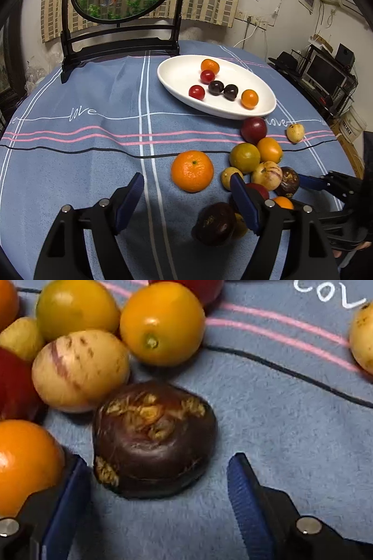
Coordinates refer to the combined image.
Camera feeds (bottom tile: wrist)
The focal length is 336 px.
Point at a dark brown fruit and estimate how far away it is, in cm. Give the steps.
Location: (154, 438)
Edge pixels: (92, 439), (215, 439)
Apparent size = 215 - 92 = 123 px
True size ~ 4.4 cm
Distance from the camera = focal length * true size / apparent size = 336 * 4.4 / 123 = 12.0 cm
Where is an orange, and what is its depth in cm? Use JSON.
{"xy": [12, 466], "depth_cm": 9.9}
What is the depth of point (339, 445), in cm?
12.3
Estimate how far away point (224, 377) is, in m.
0.148
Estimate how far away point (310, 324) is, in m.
0.163
